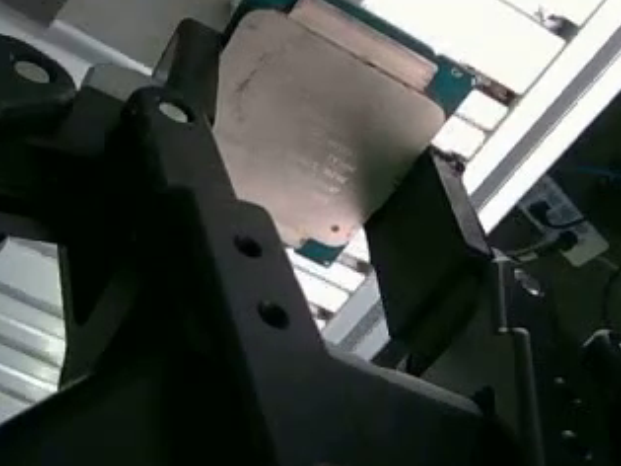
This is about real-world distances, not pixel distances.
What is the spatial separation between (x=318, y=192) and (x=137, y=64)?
216mm

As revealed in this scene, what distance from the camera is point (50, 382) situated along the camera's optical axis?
481 millimetres

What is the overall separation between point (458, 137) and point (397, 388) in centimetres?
29.5

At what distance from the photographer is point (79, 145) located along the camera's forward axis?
0.10 meters

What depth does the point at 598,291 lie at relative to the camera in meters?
1.49

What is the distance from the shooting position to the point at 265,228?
9.4 centimetres

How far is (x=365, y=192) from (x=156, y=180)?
0.228 ft

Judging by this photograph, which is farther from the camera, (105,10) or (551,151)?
(551,151)

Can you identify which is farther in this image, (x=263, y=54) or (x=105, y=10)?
(x=105, y=10)

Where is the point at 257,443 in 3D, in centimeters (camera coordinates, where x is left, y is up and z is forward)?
(0.5, -1.7, 6.7)

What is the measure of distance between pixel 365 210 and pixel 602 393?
0.199ft

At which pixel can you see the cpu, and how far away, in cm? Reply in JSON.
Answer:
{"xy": [328, 129], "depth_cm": 14.8}

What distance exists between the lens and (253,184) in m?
0.15

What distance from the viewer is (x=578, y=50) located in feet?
1.14

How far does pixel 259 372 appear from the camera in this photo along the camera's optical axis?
2.86 inches

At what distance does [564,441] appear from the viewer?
0.295ft

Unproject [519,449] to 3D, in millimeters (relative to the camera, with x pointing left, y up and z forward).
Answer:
(-22, -23, 88)
